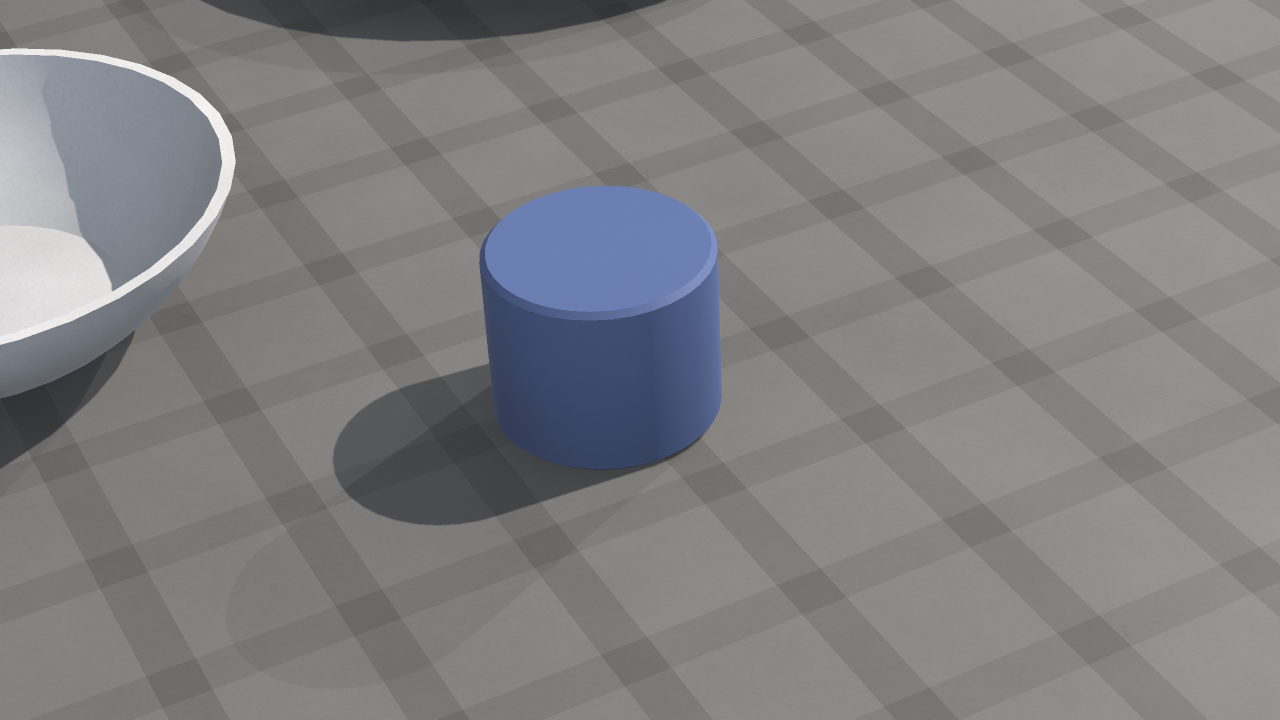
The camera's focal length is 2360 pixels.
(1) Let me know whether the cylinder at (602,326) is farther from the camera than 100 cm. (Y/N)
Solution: N
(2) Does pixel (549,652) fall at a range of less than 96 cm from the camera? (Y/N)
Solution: Y
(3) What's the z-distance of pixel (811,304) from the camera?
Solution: The camera is 53 cm from pixel (811,304).
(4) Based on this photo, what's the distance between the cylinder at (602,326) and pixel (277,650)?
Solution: Just about 9 cm.
